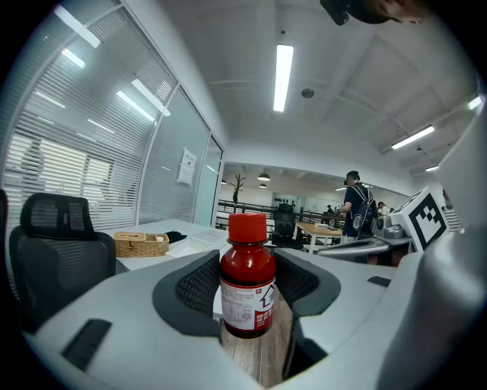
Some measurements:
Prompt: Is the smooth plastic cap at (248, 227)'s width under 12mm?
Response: no

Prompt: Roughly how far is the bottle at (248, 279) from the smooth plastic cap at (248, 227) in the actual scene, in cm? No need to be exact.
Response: About 4cm apart.

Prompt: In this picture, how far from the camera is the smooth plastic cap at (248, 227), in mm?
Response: 77mm or so.

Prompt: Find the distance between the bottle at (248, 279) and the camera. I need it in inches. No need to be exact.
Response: Its depth is about 3in.

